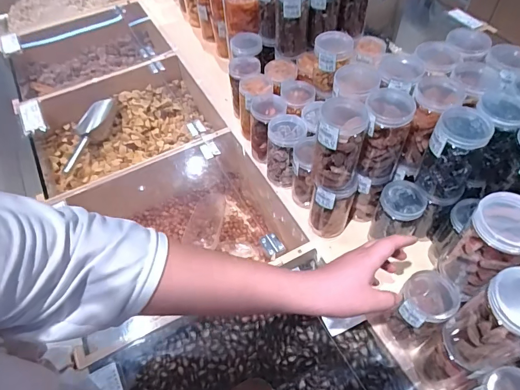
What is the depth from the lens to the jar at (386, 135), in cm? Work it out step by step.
Edges: (402, 91), (372, 183)
True size across the view ≈ 14.3 cm
Size in pixels = √((402 - 372)² + (183 - 91)²) = 97 px
Focal length ≈ 390 px
Depth = focal length · true size / size in pixels = 390 · 14.3 / 97 = 57.5 cm
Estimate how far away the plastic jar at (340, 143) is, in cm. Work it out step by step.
Edges: (347, 97), (330, 189)
True size across the view ≈ 13.3 cm
Size in pixels = √((347 - 330)² + (189 - 97)²) = 94 px
Depth = focal length · true size / size in pixels = 390 · 13.3 / 94 = 55.2 cm
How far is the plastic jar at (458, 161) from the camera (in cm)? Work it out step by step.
Edges: (473, 108), (430, 200)
True size across the view ≈ 14.2 cm
Size in pixels = √((473 - 430)² + (200 - 108)²) = 102 px
Depth = focal length · true size / size in pixels = 390 · 14.2 / 102 = 54.3 cm
